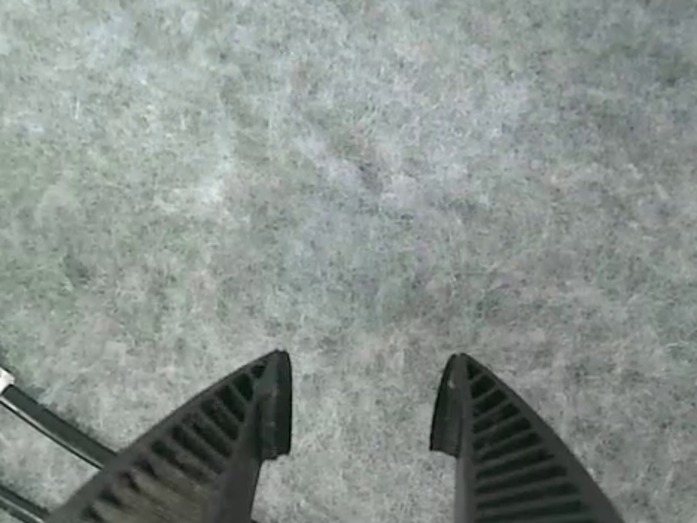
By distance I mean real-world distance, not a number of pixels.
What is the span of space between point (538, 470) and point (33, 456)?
13.2 cm

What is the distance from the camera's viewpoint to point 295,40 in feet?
0.60

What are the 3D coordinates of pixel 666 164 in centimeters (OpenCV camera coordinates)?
(8.9, -2.7, 19.0)

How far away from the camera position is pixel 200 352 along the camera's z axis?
175mm

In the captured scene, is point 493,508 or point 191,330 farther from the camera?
point 191,330

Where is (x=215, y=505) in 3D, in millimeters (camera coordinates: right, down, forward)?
(-17, 32, 88)

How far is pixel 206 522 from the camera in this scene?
8.5 centimetres

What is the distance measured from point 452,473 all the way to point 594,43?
4.94 inches

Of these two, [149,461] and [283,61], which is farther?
[283,61]

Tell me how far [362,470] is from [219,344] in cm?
5.0

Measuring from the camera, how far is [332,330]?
179 millimetres

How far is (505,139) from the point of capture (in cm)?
18.7

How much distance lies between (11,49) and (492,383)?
149 mm

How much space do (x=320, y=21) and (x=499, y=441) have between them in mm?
127

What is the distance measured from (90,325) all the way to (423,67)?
0.370ft

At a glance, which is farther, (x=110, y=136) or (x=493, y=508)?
(x=110, y=136)

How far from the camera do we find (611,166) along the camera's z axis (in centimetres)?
18.9

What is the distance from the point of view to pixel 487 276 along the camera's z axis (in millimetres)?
183

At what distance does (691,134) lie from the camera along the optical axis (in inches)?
7.53

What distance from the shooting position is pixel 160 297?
0.575ft

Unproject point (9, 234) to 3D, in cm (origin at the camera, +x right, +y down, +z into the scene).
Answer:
(-8.7, -0.7, 17.3)
